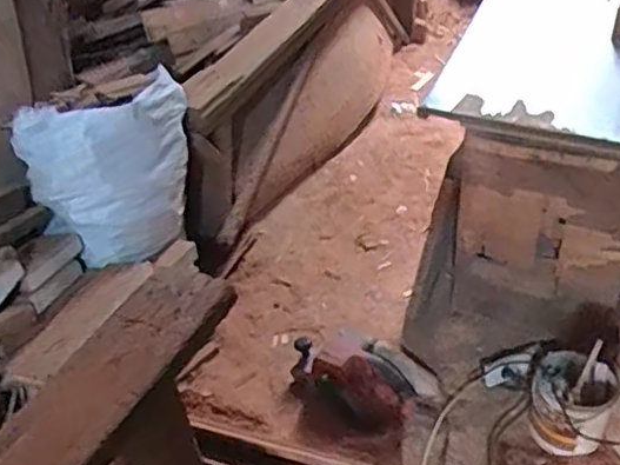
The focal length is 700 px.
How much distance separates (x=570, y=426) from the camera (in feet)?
5.272

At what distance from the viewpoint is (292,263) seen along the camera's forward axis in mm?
2344

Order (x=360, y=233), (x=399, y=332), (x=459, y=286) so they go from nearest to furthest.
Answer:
(x=459, y=286) → (x=399, y=332) → (x=360, y=233)

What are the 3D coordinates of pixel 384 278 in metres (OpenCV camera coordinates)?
(0.241, 0.149, 2.286)

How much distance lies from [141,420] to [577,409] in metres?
1.119

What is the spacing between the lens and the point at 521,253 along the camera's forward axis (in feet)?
5.764

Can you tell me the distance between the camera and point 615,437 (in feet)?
5.141

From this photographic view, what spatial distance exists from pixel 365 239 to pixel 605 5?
1054mm

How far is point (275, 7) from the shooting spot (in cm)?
221.1

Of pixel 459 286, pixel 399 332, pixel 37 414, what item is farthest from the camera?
pixel 399 332

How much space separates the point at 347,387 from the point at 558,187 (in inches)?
27.88

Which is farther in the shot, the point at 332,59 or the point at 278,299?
the point at 332,59

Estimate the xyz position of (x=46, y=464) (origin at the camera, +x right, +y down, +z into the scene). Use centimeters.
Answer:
(-27.8, 24.4, 74.9)

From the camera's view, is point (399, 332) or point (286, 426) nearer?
point (286, 426)

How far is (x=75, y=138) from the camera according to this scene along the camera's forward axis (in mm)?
1520

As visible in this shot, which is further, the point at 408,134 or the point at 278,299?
the point at 408,134

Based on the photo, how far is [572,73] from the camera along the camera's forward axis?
1.627 m

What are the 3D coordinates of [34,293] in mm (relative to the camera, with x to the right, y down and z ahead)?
(-593, 132, 1527)

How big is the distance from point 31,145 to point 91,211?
22.6 centimetres

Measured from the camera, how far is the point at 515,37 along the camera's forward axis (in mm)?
1738

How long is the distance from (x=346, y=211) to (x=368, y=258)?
0.262 m

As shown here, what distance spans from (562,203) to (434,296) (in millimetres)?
465

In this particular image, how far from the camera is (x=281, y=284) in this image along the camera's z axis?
7.263ft
